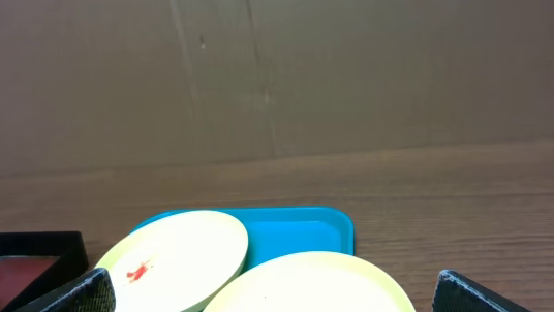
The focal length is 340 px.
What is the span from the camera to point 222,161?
687 mm

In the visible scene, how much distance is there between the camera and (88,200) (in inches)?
24.50

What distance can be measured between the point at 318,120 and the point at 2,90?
70.7 cm

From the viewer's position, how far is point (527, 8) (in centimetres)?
47.8

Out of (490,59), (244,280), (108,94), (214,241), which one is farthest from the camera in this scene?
(108,94)

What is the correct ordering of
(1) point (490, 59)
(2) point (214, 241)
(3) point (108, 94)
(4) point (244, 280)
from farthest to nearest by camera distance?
(3) point (108, 94)
(1) point (490, 59)
(2) point (214, 241)
(4) point (244, 280)

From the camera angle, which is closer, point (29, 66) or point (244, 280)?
point (244, 280)

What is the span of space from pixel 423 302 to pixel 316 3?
1.465 ft

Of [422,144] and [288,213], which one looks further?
[422,144]

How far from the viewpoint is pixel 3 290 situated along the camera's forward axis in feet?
1.328

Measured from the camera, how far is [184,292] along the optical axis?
0.354m

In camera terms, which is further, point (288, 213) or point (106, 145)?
point (106, 145)

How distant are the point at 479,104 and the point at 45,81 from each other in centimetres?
83.4

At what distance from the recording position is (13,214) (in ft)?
2.047

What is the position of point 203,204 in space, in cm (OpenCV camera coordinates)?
(-12.0, 7.8, 54.1)

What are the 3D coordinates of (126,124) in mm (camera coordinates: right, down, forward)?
(-317, -66, 703)

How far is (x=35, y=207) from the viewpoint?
637 millimetres

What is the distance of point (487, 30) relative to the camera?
49.8 cm

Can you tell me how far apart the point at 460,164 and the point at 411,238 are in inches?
8.15

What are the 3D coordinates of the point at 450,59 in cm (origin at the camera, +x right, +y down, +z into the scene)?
(26.8, -14.9, 52.4)

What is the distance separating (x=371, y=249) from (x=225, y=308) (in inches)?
6.84

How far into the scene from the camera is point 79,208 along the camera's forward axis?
0.600m

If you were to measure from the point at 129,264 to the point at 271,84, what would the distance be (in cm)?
36.9
